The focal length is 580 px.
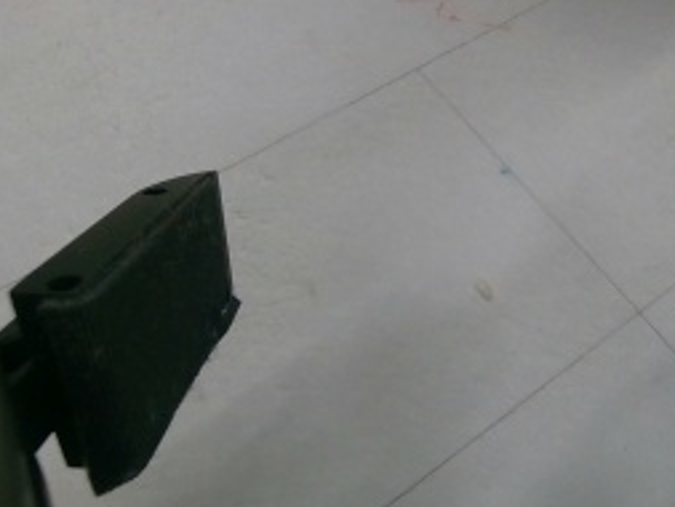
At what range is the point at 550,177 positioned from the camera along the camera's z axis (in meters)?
0.145

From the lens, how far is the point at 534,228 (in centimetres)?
13.9

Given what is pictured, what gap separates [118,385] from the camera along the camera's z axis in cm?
7.2

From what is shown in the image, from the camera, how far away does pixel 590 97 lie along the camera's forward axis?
0.510 ft

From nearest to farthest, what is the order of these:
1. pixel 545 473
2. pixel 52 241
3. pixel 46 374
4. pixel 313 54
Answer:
1. pixel 46 374
2. pixel 545 473
3. pixel 52 241
4. pixel 313 54

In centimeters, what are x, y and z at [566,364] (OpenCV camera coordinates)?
(5.1, 2.5, 12.3)

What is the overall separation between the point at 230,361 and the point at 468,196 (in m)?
0.070

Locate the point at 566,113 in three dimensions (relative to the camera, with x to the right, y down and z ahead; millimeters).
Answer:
(64, -39, 154)

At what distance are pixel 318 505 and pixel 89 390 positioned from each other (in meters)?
0.063

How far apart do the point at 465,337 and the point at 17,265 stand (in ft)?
0.350

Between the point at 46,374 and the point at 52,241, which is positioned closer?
the point at 46,374

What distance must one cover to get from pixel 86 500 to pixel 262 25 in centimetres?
13.3

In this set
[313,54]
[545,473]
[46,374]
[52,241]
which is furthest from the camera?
[313,54]

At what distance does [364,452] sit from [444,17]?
0.422 ft

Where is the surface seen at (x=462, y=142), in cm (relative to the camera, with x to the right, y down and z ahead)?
(3.4, -3.0, 15.3)

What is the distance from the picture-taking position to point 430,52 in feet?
0.552

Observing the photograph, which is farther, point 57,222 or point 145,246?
point 57,222

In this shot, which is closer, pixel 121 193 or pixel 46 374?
pixel 46 374

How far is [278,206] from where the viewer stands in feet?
0.487

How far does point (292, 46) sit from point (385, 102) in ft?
0.114

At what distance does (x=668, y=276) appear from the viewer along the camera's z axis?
0.425ft

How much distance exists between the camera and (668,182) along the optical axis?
0.141 meters

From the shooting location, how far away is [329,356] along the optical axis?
13.0 cm
